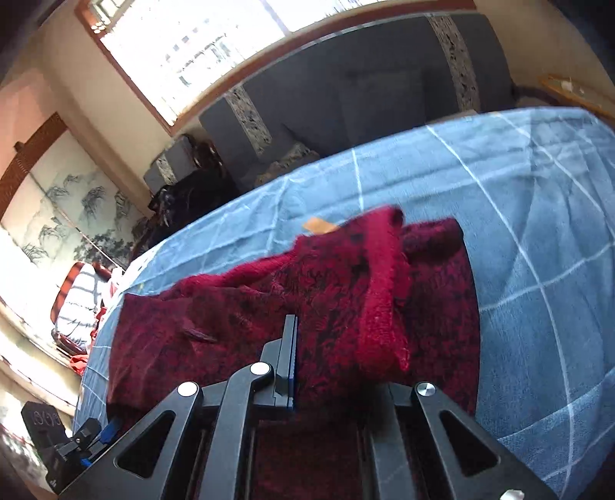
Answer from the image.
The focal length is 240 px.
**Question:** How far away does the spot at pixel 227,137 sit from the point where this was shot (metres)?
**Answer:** 1.077 m

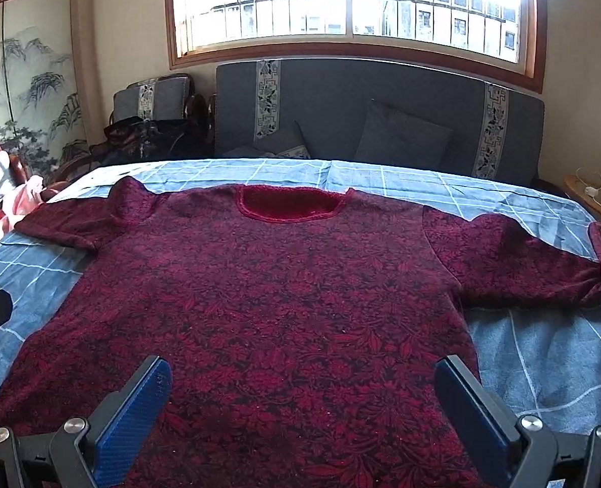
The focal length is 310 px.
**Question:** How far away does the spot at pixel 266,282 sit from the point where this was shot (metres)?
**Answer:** 0.295 m

